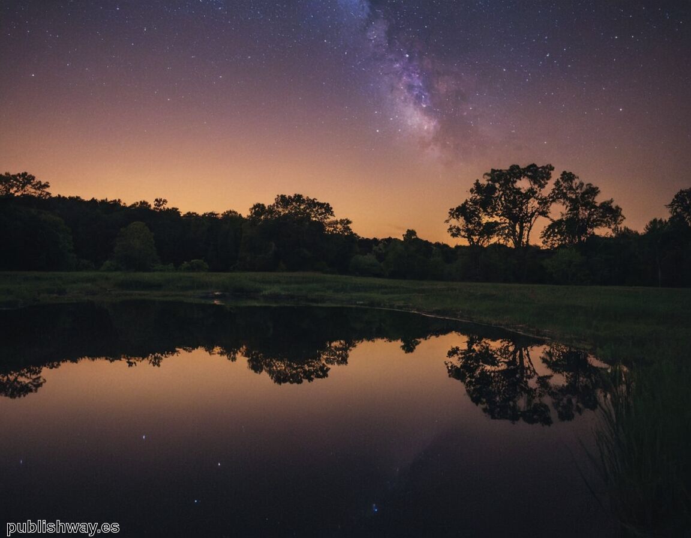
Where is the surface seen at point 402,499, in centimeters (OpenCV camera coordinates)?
(78, 319, 618)

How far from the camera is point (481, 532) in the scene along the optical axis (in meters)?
5.41

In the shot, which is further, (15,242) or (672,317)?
(15,242)

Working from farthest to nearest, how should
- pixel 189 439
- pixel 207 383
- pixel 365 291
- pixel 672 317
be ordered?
pixel 365 291 → pixel 672 317 → pixel 207 383 → pixel 189 439

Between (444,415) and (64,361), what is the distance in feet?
40.1

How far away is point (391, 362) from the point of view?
51.3 ft

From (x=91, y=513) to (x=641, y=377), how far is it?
26.8 ft

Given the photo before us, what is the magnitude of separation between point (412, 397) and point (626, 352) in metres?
7.78

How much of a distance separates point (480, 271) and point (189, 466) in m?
65.6

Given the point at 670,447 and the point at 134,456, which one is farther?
the point at 134,456

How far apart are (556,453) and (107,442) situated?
7884 mm

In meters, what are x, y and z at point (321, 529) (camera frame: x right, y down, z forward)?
(-0.29, 3.15, 5.40)

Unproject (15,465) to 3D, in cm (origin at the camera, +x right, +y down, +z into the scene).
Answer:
(-506, 301, 687)

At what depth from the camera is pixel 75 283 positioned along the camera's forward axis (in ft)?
156

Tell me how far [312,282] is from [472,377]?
148ft

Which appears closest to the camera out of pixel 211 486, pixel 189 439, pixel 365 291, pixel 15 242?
pixel 211 486

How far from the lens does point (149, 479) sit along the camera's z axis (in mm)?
6512

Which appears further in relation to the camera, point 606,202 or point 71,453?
point 606,202

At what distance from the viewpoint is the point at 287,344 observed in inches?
722

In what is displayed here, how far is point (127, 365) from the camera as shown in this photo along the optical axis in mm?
14078

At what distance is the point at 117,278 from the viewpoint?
51469 mm

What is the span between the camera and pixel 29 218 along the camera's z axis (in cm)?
6250

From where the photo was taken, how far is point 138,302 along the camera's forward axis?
35.8 m
